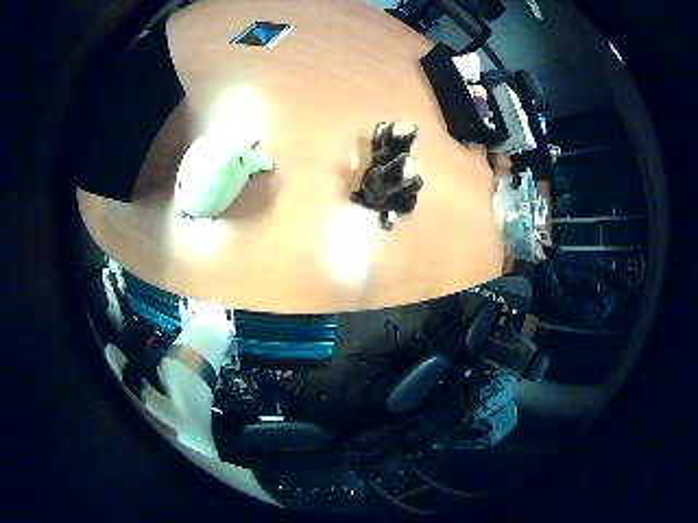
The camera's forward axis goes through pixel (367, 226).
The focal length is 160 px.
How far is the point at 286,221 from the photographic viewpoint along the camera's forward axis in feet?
0.905

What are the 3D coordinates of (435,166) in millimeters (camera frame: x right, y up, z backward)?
(195, 171, -466)

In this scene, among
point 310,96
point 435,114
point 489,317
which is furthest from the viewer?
point 489,317

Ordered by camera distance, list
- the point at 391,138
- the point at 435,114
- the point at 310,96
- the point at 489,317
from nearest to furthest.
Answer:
1. the point at 391,138
2. the point at 310,96
3. the point at 435,114
4. the point at 489,317

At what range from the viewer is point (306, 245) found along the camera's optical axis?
29.1cm

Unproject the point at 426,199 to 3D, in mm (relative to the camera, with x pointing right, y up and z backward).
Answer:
(154, 66, -441)

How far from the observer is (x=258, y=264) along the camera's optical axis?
249mm

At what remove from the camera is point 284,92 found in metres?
0.266

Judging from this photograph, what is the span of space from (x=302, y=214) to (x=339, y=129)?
20.1 centimetres

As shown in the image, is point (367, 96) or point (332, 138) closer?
point (332, 138)

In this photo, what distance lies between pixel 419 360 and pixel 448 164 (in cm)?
107.7

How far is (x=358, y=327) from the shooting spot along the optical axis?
1181 millimetres

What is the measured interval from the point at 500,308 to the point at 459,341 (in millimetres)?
626

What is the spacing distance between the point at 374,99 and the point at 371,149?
0.161 metres

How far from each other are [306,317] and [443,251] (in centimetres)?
41.5

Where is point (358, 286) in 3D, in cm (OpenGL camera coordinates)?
(-2.6, -13.6, -33.7)

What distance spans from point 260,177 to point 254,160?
0.207ft

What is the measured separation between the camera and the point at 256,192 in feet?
0.822

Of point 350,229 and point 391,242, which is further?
point 391,242

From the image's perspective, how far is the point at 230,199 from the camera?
181 mm

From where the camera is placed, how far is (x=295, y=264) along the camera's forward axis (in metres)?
0.280

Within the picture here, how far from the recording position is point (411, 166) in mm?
240

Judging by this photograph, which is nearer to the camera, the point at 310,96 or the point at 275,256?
the point at 275,256
